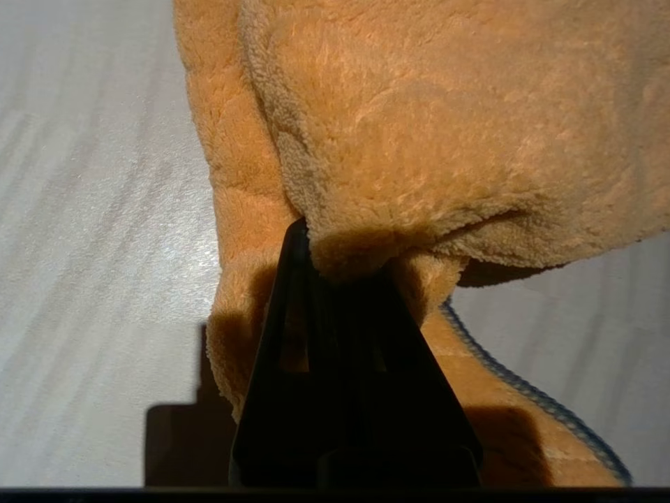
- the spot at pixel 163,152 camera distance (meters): 0.14
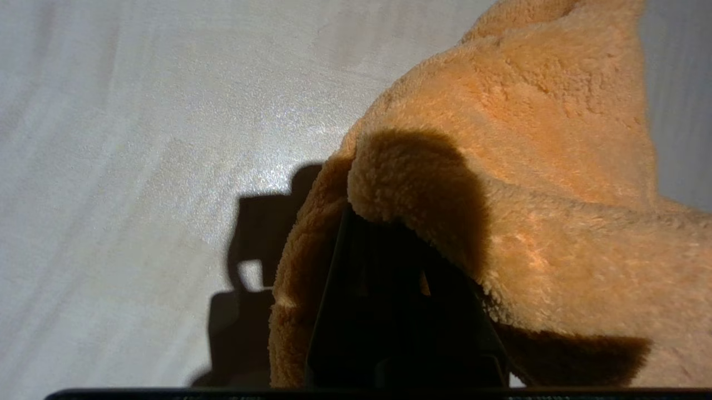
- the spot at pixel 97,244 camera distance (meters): 0.16
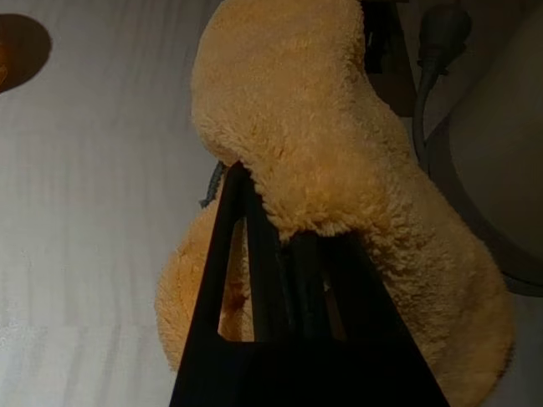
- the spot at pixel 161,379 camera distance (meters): 0.30
